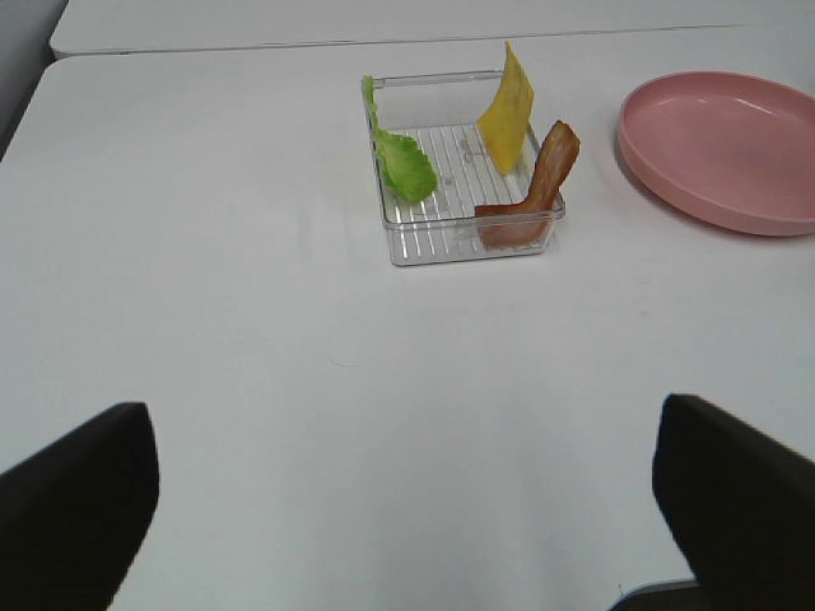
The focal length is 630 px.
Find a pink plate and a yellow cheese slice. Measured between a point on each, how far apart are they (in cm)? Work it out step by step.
Pink plate: at (720, 143), depth ≈ 57.7 cm
Yellow cheese slice: at (502, 126), depth ≈ 55.3 cm
Gap in the image plane ≈ 20.2 cm
Depth gap = 57.7 − 55.3 = 2.4 cm
Distance = √(gap in the image plane² + depth gap²) = √(20.2² + 2.4²) = 20.3 cm
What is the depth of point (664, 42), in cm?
69.9
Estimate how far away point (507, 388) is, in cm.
40.9
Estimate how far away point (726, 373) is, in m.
0.421
